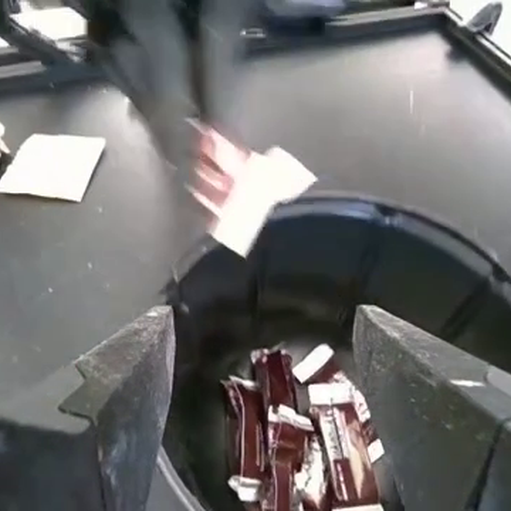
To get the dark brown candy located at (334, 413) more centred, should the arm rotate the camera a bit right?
yes
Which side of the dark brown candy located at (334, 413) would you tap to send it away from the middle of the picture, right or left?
left
